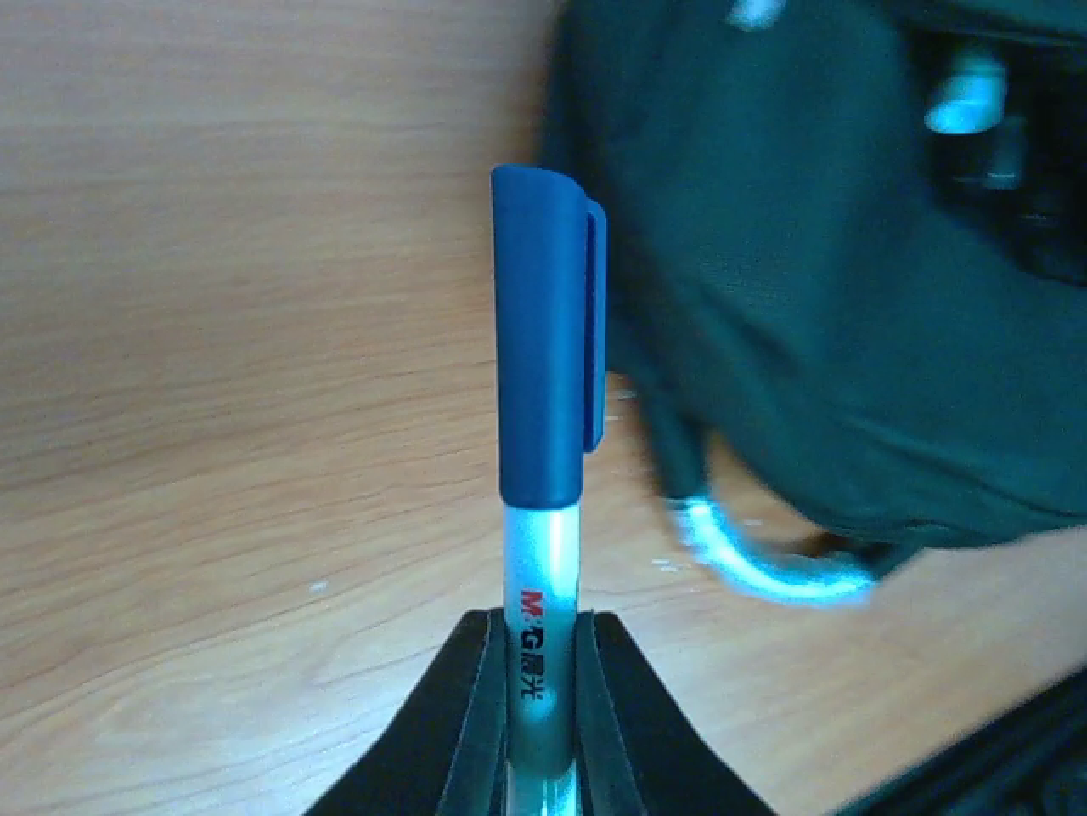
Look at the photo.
<question>Which is closer: the blue cap, the bag at (846, 293)?</question>
<answer>The blue cap</answer>
<question>Report the longest visible dimension of the blue cap. Answer in centimetres.</question>
<answer>4.0 centimetres</answer>
